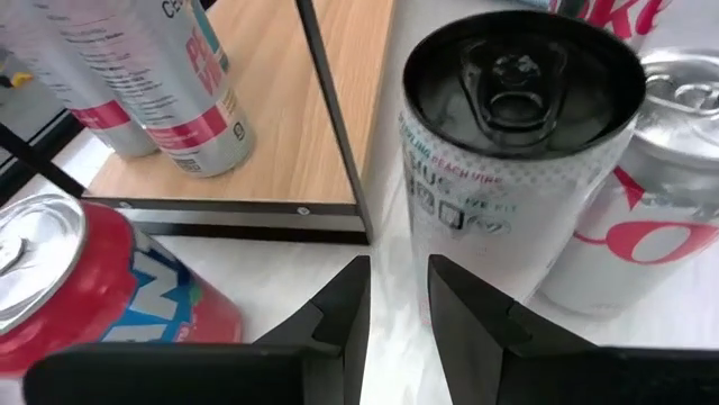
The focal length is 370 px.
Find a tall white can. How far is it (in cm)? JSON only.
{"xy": [138, 39], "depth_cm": 16.1}
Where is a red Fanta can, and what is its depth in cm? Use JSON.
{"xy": [98, 287], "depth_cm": 11.8}
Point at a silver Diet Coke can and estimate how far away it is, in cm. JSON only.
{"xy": [647, 226], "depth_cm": 12.3}
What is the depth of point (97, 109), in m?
0.223
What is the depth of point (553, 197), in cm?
8.5
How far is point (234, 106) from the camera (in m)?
0.222
